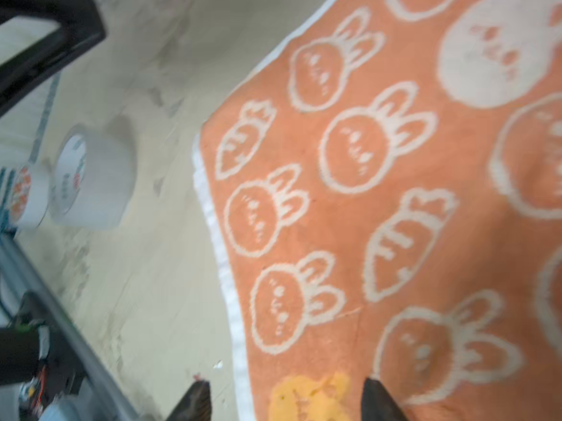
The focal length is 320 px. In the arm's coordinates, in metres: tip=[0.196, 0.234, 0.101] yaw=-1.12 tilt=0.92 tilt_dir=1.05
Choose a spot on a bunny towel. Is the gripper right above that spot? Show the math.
Bunny towel: pixel (475, 165)
Spot straight below the gripper: (374, 366)
Offset right in the image ≈ 0.051 m
Offset up in the image ≈ 0.083 m
Image right, in the arm's axes = (cos(yaw), sin(yaw)) = (cos(-1.12), sin(-1.12)) = (0.436, -0.900)
Image up, in the arm's axes = (-sin(yaw), cos(yaw)) = (0.900, 0.436)
Move = offset right * image right + offset up * image up = 0.051 * (0.436, -0.900) + 0.083 * (0.900, 0.436) = (0.097, -0.010) m
Target = tip + move = (0.196, 0.234) + (0.097, -0.010) = (0.293, 0.224) m
Length of the move = sqrt(0.097^2 + (-0.010)^2) = 0.098 m
Lined up (within 0.02 m)? 0.098 >= 0.02, so no
